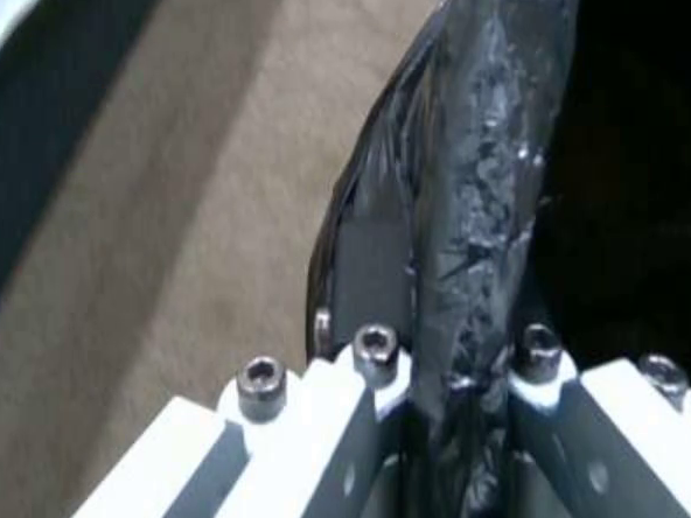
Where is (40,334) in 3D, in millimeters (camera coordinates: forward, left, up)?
(547, 284, -52)

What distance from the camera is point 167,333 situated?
55.8 centimetres

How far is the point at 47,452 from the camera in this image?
0.506 m

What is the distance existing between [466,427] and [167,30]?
71.5 centimetres

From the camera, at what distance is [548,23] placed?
9.5 centimetres

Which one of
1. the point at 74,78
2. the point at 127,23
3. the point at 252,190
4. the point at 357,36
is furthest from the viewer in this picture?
the point at 357,36

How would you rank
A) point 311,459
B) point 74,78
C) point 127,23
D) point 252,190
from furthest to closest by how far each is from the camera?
point 252,190 → point 127,23 → point 74,78 → point 311,459

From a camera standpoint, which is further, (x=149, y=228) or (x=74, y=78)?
(x=149, y=228)

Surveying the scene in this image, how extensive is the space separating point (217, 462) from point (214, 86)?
0.646 m

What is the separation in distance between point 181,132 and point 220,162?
0.186 feet

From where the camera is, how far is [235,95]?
0.685 m

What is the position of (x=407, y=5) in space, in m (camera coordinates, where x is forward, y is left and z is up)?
(0.773, -0.087, 0.264)

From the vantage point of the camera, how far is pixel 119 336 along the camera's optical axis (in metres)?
0.553

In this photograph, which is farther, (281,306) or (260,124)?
(260,124)

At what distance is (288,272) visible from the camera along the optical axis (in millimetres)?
595

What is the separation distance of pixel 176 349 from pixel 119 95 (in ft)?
0.861

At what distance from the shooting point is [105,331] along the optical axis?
554 mm

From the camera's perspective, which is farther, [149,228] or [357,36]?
[357,36]

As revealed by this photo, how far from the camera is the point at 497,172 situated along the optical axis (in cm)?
8.8

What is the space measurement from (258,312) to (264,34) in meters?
0.299

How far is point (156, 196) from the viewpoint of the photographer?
0.618 m

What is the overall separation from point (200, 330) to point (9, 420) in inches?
6.63

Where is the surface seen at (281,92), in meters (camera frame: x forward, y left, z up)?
(0.691, 0.076, 0.152)
